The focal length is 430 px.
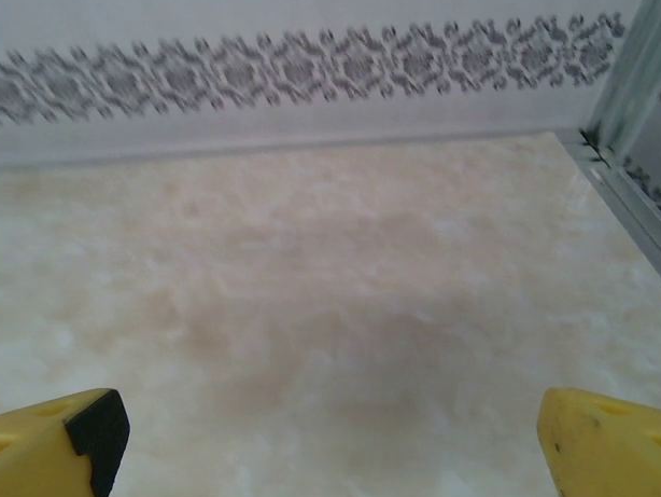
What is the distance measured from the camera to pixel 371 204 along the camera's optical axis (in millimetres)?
383

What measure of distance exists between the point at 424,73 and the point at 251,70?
6.93 inches

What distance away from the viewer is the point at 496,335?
285 millimetres

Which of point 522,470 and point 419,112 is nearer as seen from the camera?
point 522,470

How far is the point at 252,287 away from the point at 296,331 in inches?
2.12

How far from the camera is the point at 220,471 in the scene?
0.234 meters

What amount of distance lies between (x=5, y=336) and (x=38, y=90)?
0.263m

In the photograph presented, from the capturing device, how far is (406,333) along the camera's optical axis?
11.40 inches

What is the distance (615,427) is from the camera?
7.1cm

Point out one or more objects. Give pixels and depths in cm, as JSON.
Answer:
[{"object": "patterned wall", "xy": [309, 61], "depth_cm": 41.9}, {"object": "beige table", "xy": [341, 266], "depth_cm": 33.3}]

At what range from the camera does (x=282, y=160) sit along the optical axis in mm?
436

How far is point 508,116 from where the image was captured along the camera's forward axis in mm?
471

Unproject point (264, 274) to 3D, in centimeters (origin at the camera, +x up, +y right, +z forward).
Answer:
(-2.0, -5.2, 33.2)

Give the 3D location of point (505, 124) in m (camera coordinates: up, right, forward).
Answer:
(0.140, 0.197, 0.476)

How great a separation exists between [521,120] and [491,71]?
0.242 feet

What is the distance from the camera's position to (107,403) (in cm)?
8.6

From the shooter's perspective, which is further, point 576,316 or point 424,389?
point 576,316

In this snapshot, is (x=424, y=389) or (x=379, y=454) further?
(x=424, y=389)
